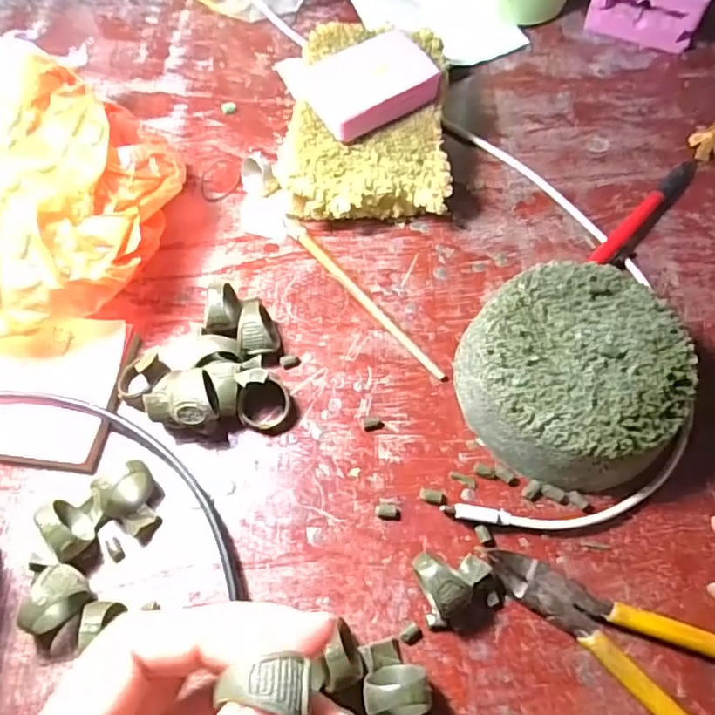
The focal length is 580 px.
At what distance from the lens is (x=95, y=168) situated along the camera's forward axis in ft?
0.946

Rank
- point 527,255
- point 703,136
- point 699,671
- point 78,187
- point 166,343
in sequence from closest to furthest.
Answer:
1. point 699,671
2. point 78,187
3. point 166,343
4. point 527,255
5. point 703,136

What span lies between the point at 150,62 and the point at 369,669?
421mm

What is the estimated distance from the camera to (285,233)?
1.156 feet

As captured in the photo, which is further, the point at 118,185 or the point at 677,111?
the point at 677,111

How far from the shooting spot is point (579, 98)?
419 mm

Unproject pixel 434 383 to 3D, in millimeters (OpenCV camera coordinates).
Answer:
(41, 14, 309)

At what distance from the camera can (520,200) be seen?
0.373 m

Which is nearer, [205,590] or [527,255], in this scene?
[205,590]

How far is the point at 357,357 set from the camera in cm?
31.7

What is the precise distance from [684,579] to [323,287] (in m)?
0.232

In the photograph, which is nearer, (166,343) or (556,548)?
(556,548)

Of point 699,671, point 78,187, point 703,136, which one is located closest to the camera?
point 699,671

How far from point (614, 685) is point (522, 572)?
0.184 feet

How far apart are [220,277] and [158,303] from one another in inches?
1.49

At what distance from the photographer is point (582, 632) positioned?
24.9 centimetres

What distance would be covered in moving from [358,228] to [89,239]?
153 millimetres

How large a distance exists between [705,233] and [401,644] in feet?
0.992

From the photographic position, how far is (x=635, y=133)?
1.325 feet

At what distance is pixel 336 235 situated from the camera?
0.356 meters

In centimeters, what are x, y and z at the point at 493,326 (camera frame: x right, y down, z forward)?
(6.5, -1.5, 27.9)

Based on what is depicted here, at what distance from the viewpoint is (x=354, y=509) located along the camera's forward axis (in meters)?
0.278

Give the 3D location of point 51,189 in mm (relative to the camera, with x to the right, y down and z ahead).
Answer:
(-144, -79, 275)
